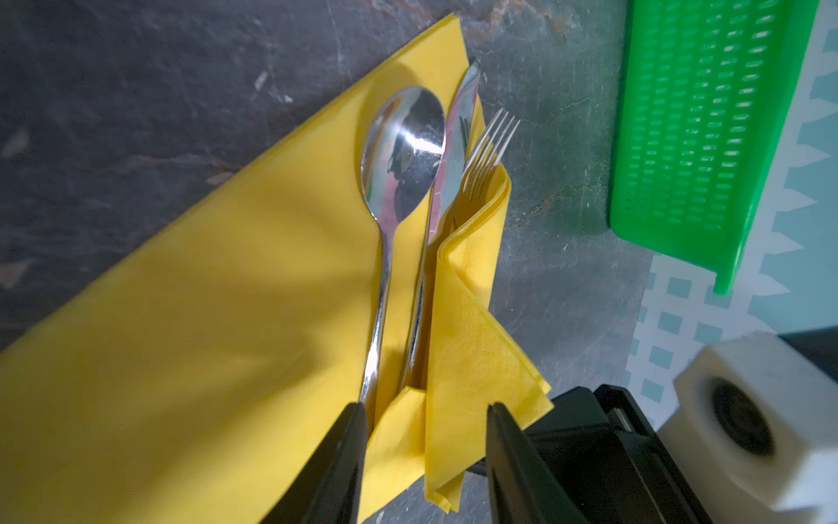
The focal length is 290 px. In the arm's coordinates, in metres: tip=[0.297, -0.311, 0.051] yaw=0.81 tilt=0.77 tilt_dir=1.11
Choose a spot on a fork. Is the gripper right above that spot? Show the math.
Fork: at (484, 159)
Spot straight below the gripper: (358, 369)
Error right in the image ~ 0.075 m
Error up in the image ~ 0.078 m
Image right, in the arm's axes = (cos(yaw), sin(yaw)) = (cos(0.81), sin(0.81)) = (0.689, 0.724)
Image up, in the arm's axes = (-sin(yaw), cos(yaw)) = (-0.724, 0.689)
Move = error right * image right + error up * image up = 0.075 * (0.689, 0.724) + 0.078 * (-0.724, 0.689) = (-0.005, 0.108) m
New position = tip + move = (0.297, -0.311) + (-0.005, 0.108) = (0.292, -0.203) m
Length of the move = sqrt((-0.005)**2 + 0.108**2) = 0.108 m
Lined up (within 0.02 m)? 0.108 >= 0.02, so no
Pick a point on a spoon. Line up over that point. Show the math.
Spoon: at (406, 139)
Spot straight below the gripper: (358, 369)
Error right in the image ~ 0.021 m
Error up in the image ~ 0.084 m
Image right, in the arm's axes = (cos(yaw), sin(yaw)) = (cos(0.81), sin(0.81)) = (0.689, 0.724)
Image up, in the arm's axes = (-sin(yaw), cos(yaw)) = (-0.724, 0.689)
Move = error right * image right + error up * image up = 0.021 * (0.689, 0.724) + 0.084 * (-0.724, 0.689) = (-0.046, 0.073) m
New position = tip + move = (0.297, -0.311) + (-0.046, 0.073) = (0.251, -0.238) m
Length of the move = sqrt((-0.046)**2 + 0.073**2) = 0.086 m
Lined up already (within 0.02 m)? 0.086 >= 0.02, so no
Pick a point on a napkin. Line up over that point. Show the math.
Napkin: at (179, 388)
Spot straight below the gripper: (358, 369)
Error right in the image ~ -0.054 m
Error up in the image ~ 0.020 m (measured parallel to the ground, though from here the point appears below the landing spot)
Image right, in the arm's axes = (cos(yaw), sin(yaw)) = (cos(0.81), sin(0.81)) = (0.689, 0.724)
Image up, in the arm's axes = (-sin(yaw), cos(yaw)) = (-0.724, 0.689)
Move = error right * image right + error up * image up = -0.054 * (0.689, 0.724) + 0.020 * (-0.724, 0.689) = (-0.052, -0.025) m
New position = tip + move = (0.297, -0.311) + (-0.052, -0.025) = (0.245, -0.336) m
Length of the move = sqrt((-0.052)**2 + (-0.025)**2) = 0.058 m
Lined up already (within 0.02 m)? 0.058 >= 0.02, so no
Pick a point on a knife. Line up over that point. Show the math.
Knife: at (458, 124)
Spot straight below the gripper: (358, 369)
Error right in the image ~ 0.056 m
Error up in the image ~ 0.092 m
Image right, in the arm's axes = (cos(yaw), sin(yaw)) = (cos(0.81), sin(0.81)) = (0.689, 0.724)
Image up, in the arm's axes = (-sin(yaw), cos(yaw)) = (-0.724, 0.689)
Move = error right * image right + error up * image up = 0.056 * (0.689, 0.724) + 0.092 * (-0.724, 0.689) = (-0.028, 0.104) m
New position = tip + move = (0.297, -0.311) + (-0.028, 0.104) = (0.269, -0.207) m
Length of the move = sqrt((-0.028)**2 + 0.104**2) = 0.108 m
Lined up already (within 0.02 m)? 0.108 >= 0.02, so no
